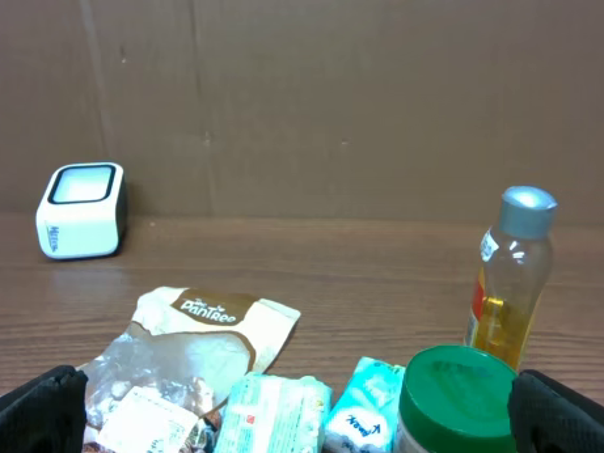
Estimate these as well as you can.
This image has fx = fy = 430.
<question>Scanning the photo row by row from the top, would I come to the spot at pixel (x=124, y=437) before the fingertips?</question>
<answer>no</answer>
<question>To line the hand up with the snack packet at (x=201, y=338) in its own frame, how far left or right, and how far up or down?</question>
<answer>left by 9.0 centimeters and down by 15.6 centimeters</answer>
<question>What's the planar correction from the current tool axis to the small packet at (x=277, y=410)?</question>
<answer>left by 2.0 centimeters and down by 15.0 centimeters</answer>
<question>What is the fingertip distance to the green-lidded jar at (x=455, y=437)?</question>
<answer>14.4 centimeters</answer>
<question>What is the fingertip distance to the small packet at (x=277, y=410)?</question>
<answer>20.1 centimeters</answer>
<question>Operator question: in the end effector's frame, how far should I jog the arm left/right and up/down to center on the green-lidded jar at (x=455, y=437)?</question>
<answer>right by 7.1 centimeters and down by 10.2 centimeters</answer>
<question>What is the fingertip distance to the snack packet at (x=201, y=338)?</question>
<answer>28.0 centimeters</answer>
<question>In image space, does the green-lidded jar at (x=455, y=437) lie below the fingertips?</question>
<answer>yes</answer>
